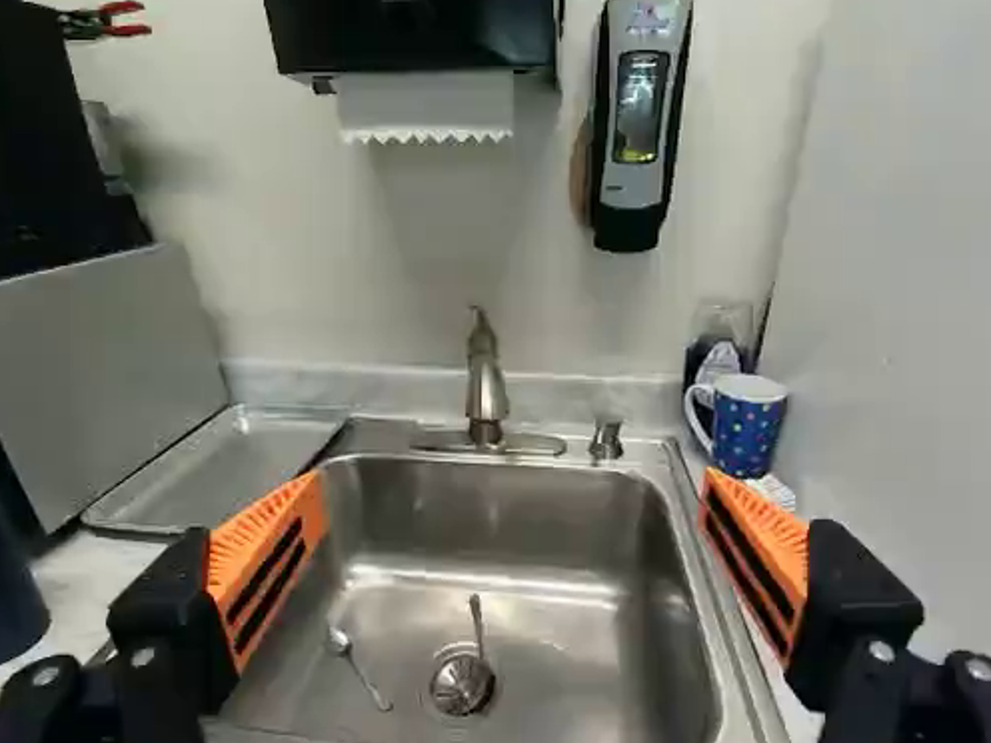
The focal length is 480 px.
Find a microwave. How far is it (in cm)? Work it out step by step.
Location: (46, 382)
Edges: (9, 279), (50, 531)
Size in pixels = √((50 - 9)² + (531 - 279)²) = 255 px
Physical size ≈ 29.7 cm
Distance = focal length · physical size / size in pixels = 480 · 29.7 / 255 = 55.9 cm
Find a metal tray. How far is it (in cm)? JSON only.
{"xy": [242, 452], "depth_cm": 77.6}
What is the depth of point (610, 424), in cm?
77.4
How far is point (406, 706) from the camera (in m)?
0.617
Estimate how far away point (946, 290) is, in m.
0.367
